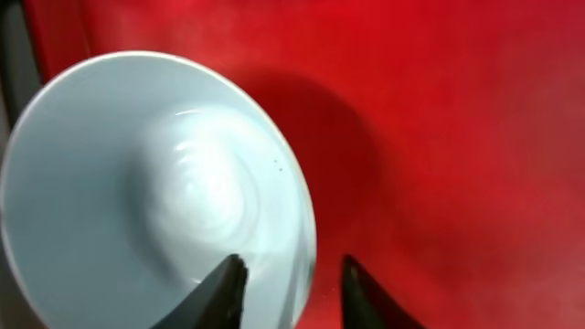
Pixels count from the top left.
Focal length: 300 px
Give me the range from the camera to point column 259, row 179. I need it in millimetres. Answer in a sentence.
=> The z-distance from the camera to point column 259, row 179 is 139 millimetres.
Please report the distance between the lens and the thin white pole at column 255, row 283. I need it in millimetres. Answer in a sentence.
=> I don't see the thin white pole anywhere in the frame.
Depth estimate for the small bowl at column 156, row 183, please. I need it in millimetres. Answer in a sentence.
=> The camera is separated from the small bowl at column 156, row 183 by 147 millimetres.
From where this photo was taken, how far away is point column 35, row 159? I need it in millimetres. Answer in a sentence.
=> Point column 35, row 159 lies at roughly 118 millimetres from the camera.
